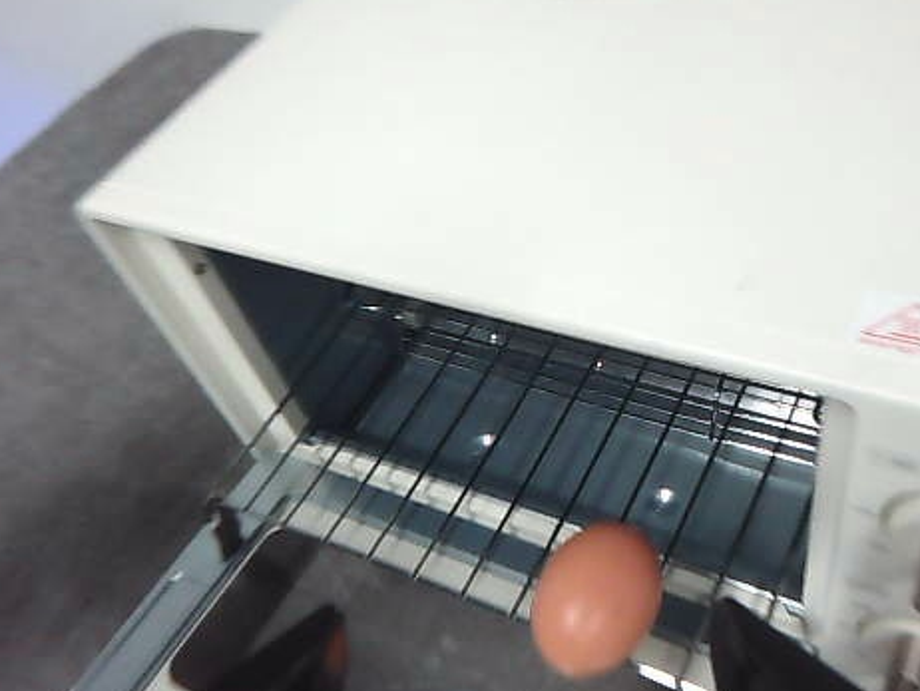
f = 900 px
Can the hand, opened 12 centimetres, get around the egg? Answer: yep
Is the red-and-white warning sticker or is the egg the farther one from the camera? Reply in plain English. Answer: In this photo, of the red-and-white warning sticker and the egg, the more distant one is the egg.
